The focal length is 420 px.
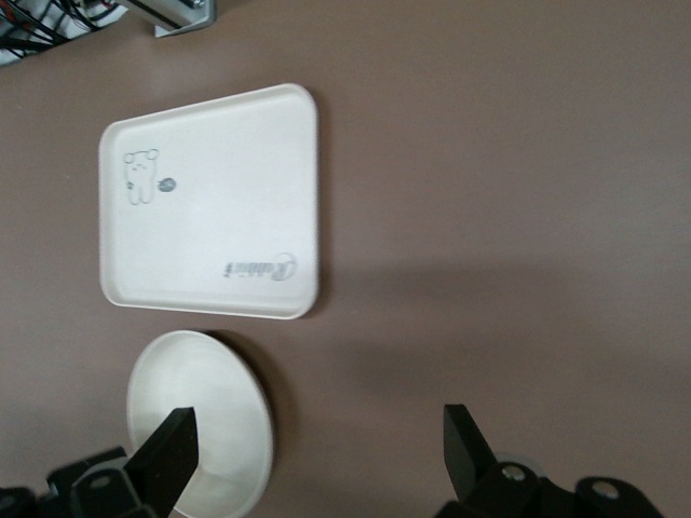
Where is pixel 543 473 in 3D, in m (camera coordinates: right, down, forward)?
(0.146, 0.159, 0.309)

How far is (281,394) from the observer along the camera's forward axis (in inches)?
16.22

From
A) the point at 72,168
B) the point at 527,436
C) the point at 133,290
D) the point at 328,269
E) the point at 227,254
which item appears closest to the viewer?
the point at 527,436

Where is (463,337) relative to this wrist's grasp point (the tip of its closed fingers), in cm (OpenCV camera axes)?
(10.3, 0.1, 16.8)

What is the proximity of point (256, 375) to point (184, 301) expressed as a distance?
0.120 meters

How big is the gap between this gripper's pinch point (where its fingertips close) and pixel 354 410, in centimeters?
22.6

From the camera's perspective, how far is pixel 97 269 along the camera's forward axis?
1.747 feet

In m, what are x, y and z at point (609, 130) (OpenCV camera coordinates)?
(0.180, -0.090, 0.285)

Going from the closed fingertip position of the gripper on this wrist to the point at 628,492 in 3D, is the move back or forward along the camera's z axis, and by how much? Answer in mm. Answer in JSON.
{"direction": "back", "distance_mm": 71}

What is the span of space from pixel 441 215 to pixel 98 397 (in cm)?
49.7

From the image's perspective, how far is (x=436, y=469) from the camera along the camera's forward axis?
0.345m

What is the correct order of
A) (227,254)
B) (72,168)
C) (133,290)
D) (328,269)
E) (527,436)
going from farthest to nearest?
(72,168) > (133,290) > (227,254) > (328,269) > (527,436)

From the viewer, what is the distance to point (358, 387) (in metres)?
0.374

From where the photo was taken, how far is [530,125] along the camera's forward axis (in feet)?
1.005

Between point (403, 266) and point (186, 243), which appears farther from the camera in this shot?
point (186, 243)

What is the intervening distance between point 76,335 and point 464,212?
1.737 feet

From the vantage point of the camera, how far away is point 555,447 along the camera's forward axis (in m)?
0.305

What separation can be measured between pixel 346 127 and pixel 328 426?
0.901 ft

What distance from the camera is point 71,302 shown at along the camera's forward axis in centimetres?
55.9

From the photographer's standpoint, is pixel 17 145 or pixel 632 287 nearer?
pixel 632 287

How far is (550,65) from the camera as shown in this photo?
0.982 feet

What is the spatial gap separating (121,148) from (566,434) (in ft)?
1.793

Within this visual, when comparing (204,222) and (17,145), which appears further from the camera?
(17,145)

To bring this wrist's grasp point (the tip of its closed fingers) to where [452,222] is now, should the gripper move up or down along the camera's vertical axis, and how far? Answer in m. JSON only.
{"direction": "up", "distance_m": 0.090}

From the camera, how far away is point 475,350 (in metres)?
0.329

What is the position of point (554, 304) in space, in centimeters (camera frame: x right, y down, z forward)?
(15.0, 3.2, 30.3)

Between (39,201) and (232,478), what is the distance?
0.469 m
